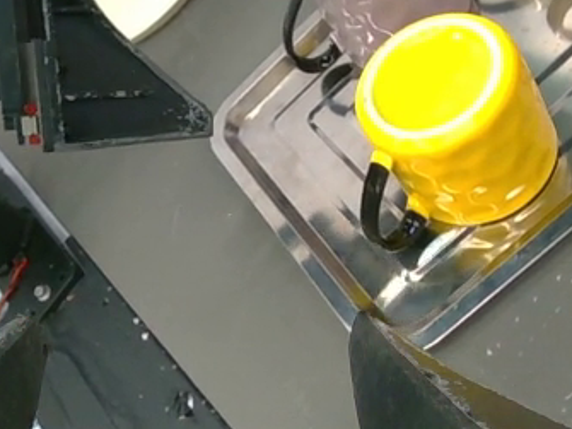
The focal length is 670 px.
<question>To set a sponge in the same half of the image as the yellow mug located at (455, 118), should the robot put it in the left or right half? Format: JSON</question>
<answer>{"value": "right"}</answer>
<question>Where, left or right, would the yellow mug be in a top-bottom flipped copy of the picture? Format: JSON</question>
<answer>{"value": "right"}</answer>
